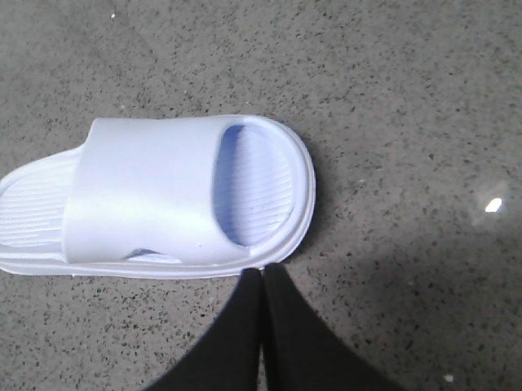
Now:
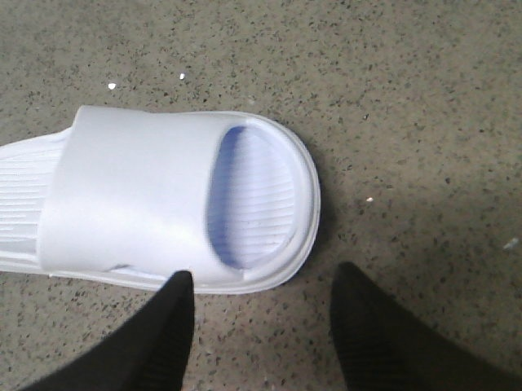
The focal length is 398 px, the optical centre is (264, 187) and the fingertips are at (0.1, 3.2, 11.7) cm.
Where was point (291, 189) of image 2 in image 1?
[288, 173]
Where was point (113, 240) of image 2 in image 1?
[131, 227]
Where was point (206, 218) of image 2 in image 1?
[213, 202]
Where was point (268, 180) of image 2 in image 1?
[268, 170]
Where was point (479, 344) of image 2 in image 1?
[472, 298]
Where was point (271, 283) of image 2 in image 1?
[276, 258]
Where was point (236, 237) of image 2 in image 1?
[242, 222]
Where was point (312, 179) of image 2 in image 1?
[307, 163]
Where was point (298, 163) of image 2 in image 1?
[293, 151]
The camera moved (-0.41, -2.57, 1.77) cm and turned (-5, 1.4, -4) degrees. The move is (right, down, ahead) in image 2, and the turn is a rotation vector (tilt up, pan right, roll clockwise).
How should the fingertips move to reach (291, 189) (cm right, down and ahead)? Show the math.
Same point in image 1: (288, 173)
Lens distortion: small
Without the rotation = (288, 173) rotated by (5, -1.4, 4) degrees = (281, 139)
Parallax in y = 139 - 189 = -50 px
Pixels from centre = 139 - 187 = -48 px
Depth = (focal length * move down - pixels from centre * move ahead) / parallax = (398 * (-2.57) - (-48) * 1.77) / (-50) = (-1022.86 - (-84.96)) / (-50) = -937.9 / (-50) = 18.8 cm
Right of the camera = (x - centre x) * depth / focal length = (291 - 264) * 18.8 / 398 = 1.3 cm
Down from the camera = (y - centre y) * depth / focal length = (189 - 187) * 18.8 / 398 = 0.1 cm
From the fingertips = (right, down, depth) - fingertips = (1.3, 0.1, 18.8) - (0.1, 3.2, 11.7) = (1.2, -3.1, 7.1) cm
Between the fingers? no
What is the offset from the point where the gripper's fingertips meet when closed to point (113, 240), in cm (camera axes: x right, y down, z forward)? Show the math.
Same point in image 1: (131, 227)
Lens distortion: small
Without the rotation = (131, 227) rotated by (5, -1.4, 4) degrees = (119, 183)
Parallax in y = 183 - 240 = -57 px
Pixels from centre = 183 - 187 = -4 px
Depth = (focal length * move down - pixels from centre * move ahead) / parallax = (398 * (-2.57) - (-4) * 1.77) / (-57) = (-1022.86 - (-7.08)) / (-57) = -1015.78 / (-57) = 17.8 cm
Right of the camera = (x - centre x) * depth / focal length = (113 - 264) * 17.8 / 398 = -6.8 cm
Down from the camera = (y - centre y) * depth / focal length = (240 - 187) * 17.8 / 398 = 2.4 cm
From the fingertips = (right, down, depth) - fingertips = (-6.8, 2.4, 17.8) - (0.1, 3.2, 11.7) = (-6.9, -0.8, 6.1) cm
Between the fingers? no
